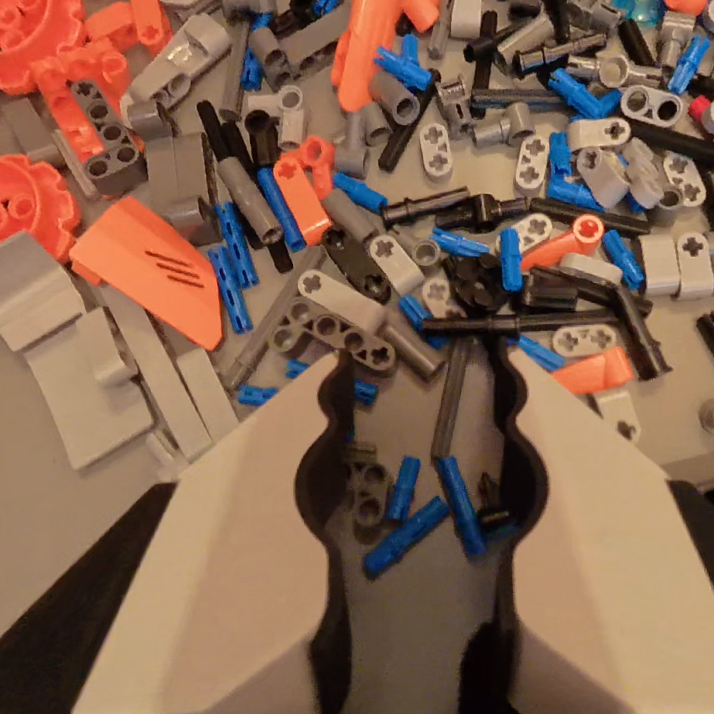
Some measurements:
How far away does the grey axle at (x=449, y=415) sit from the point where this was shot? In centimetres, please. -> 15.0 cm
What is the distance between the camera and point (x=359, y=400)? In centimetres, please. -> 15.8 cm
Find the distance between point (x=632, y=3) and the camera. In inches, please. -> 6.8 in
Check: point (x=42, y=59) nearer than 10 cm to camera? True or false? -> false
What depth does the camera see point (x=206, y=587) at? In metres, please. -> 0.076 m
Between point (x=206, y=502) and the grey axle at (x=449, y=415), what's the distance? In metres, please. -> 0.075 m
